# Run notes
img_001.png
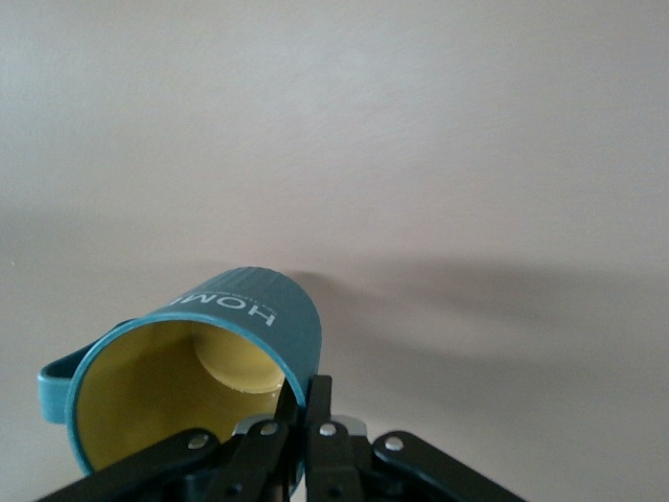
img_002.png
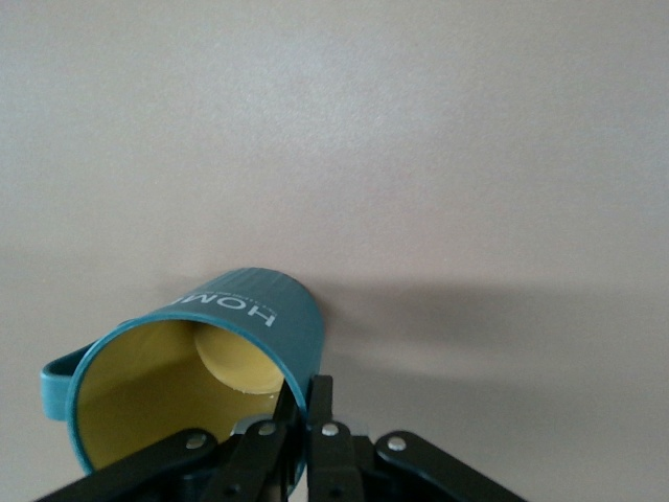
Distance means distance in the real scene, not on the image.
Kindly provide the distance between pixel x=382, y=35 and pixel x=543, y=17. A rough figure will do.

77 mm

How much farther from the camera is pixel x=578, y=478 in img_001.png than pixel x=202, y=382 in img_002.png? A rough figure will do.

56 mm

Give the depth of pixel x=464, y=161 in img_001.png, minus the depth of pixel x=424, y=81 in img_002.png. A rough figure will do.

37 mm

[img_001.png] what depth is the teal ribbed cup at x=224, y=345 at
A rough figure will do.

219 mm

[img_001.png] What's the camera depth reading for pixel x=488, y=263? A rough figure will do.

247 mm

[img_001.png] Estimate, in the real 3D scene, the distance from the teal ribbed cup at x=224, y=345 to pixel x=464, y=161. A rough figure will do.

173 mm

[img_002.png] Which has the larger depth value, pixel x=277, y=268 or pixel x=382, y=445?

pixel x=277, y=268

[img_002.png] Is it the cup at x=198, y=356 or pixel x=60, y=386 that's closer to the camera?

pixel x=60, y=386

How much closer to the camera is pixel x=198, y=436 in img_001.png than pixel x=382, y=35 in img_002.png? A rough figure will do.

89 mm

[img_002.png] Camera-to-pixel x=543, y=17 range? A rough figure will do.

193 mm

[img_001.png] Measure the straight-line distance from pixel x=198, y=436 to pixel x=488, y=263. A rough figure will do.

194 mm

